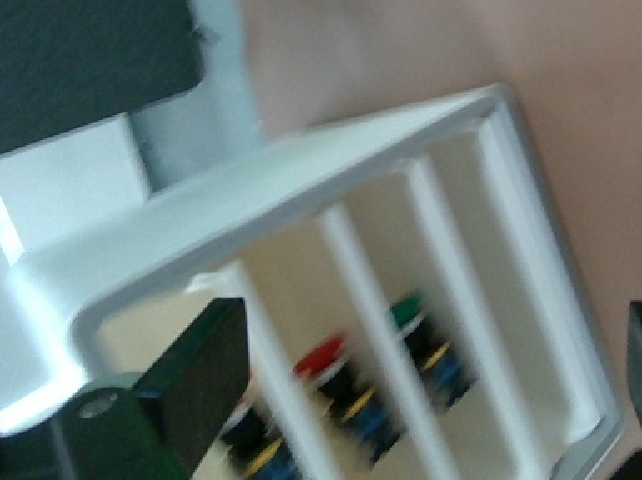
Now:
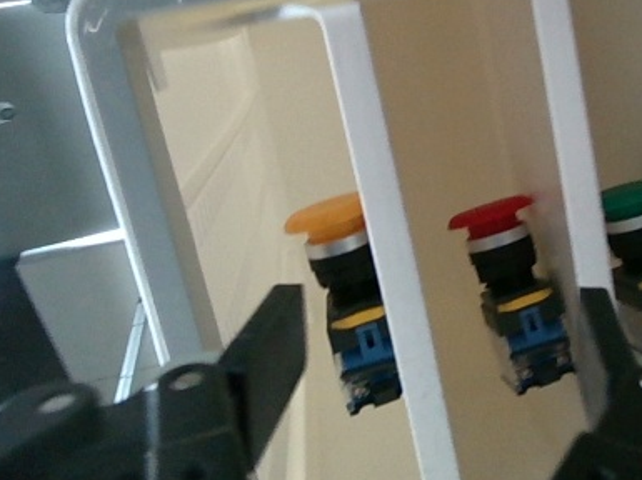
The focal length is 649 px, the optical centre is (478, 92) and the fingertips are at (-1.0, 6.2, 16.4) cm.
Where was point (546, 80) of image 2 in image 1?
[346, 263]
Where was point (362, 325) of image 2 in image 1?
[267, 462]
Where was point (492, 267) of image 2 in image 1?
[333, 388]
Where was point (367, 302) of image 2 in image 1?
[263, 444]
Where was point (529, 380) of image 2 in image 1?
[374, 457]
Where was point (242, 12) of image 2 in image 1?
[169, 290]
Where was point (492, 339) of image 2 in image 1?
[346, 436]
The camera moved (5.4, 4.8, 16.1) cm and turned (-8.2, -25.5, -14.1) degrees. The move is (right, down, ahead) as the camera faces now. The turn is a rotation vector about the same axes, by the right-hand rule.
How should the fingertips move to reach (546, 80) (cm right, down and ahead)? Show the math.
In image 1: (346, 263)
Lens distortion: small
With the camera's turn undone = (346, 263) rotated by (8.2, 25.5, 14.1) degrees = (611, 165)
Shift in y = 165 − 80 = 85 px
Pixels from centre = 165 − 92 = 73 px
Depth = (focal length × move down − pixels from centre × move ahead) ÷ shift = (649 × 4.8 − 73 × 16.1) ÷ 85 = (3115.2 − 1175.3) ÷ 85 = 1939.9 ÷ 85 = 22.8 cm
Right of the camera = (x − centre x) × depth ÷ focal length = (546 − 478) × 22.8 ÷ 649 = 2.4 cm
Down from the camera = (y − centre y) × depth ÷ focal length = (80 − 92) × 22.8 ÷ 649 = -0.4 cm
Offset = (right, down, depth) − fingertips = (2.4, -0.4, 22.8) − (-1.0, 6.2, 16.4) = (3.4, -6.6, 6.4) cm
Between the fingers? no
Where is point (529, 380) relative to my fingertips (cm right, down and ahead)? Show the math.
In image 1: (374, 457)
Lens distortion: small
With the camera's turn undone = (374, 457) rotated by (8.2, 25.5, 14.1) degrees = (592, 344)
Shift in x = 592 − 529 = 63 px
Pixels from centre = 592 − 478 = 114 px
Depth = (focal length × move right − pixels from centre × move ahead) ÷ shift = (649 × 5.4 − 114 × 16.1) ÷ 63 = (3504.6 − 1835.4) ÷ 63 = 1669.2 ÷ 63 = 26.5 cm
Right of the camera = (x − centre x) × depth ÷ focal length = (529 − 478) × 26.5 ÷ 649 = 2.1 cm
Down from the camera = (y − centre y) × depth ÷ focal length = (380 − 92) × 26.5 ÷ 649 = 11.8 cm
Offset = (right, down, depth) − fingertips = (2.1, 11.8, 26.5) − (-1.0, 6.2, 16.4) = (3.1, 5.6, 10.1) cm
Between the fingers? no
